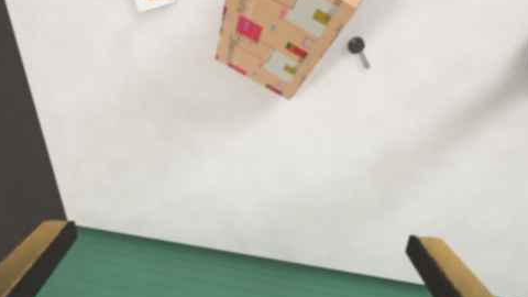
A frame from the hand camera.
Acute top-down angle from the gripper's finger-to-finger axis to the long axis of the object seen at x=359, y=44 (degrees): 54
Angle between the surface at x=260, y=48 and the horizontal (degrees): 43
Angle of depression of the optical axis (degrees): 62
